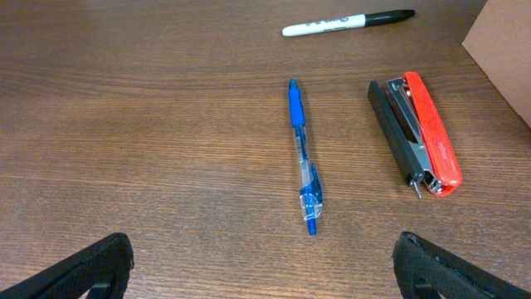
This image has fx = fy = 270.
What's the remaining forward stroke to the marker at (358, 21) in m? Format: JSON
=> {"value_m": 0.241}
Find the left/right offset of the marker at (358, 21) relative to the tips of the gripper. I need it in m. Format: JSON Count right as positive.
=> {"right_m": 0.097}
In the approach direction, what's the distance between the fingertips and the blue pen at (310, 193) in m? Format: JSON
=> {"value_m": 0.089}
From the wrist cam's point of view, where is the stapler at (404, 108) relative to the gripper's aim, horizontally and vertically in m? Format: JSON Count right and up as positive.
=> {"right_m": 0.108, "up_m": 0.010}
